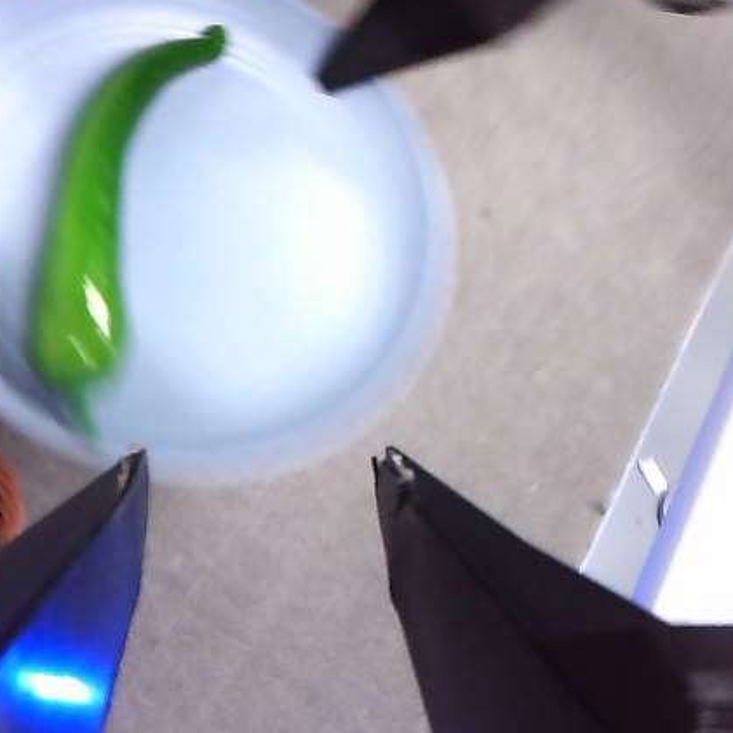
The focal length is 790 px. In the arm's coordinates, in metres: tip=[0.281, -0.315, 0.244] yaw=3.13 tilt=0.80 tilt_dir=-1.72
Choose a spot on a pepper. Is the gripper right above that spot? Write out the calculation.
Pepper: pixel (75, 324)
Spot straight below the gripper: (196, 602)
Offset right in the picture ≈ -0.048 m
Offset up in the picture ≈ 0.075 m
Picture right, in the arm's axes = (cos(yaw), sin(yaw)) = (cos(3.13), sin(3.13)) = (-1.000, 0.012)
Picture up, in the arm's axes = (-sin(yaw), cos(yaw)) = (-0.012, -1.000)
Move = offset right * picture right + offset up * picture up = -0.048 * (-1.000, 0.012) + 0.075 * (-0.012, -1.000) = (0.047, -0.076) m
Goal = tip + move = (0.281, -0.315) + (0.047, -0.076) = (0.328, -0.391) m
Length of the move = sqrt(0.047^2 + (-0.076)^2) = 0.089 m
Lined up (within 0.02 m)? 0.089 >= 0.02, so no
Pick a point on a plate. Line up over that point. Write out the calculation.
Plate: pixel (289, 220)
Spot straight below the gripper: (196, 602)
Offset right in the picture ≈ 0.032 m
Offset up in the picture ≈ 0.151 m
Picture right, in the arm's axes = (cos(yaw), sin(yaw)) = (cos(3.13), sin(3.13)) = (-1.000, 0.012)
Picture up, in the arm's axes = (-sin(yaw), cos(yaw)) = (-0.012, -1.000)
Move = offset right * picture right + offset up * picture up = 0.032 * (-1.000, 0.012) + 0.151 * (-0.012, -1.000) = (-0.034, -0.151) m
Goal = tip + move = (0.281, -0.315) + (-0.034, -0.151) = (0.247, -0.466) m
Length of the move = sqrt((-0.034)^2 + (-0.151)^2) = 0.155 m
Already lined up (within 0.02 m)? 0.155 >= 0.02, so no
